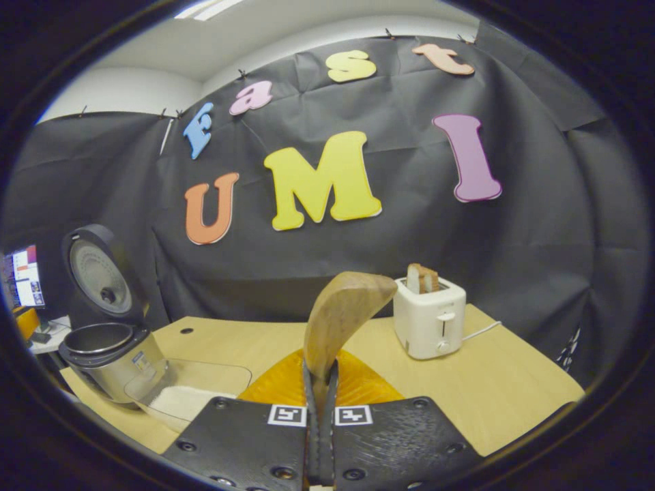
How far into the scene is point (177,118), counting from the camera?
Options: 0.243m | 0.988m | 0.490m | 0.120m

0.988m

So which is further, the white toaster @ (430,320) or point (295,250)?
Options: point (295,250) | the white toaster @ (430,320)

point (295,250)

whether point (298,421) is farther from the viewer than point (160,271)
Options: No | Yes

No

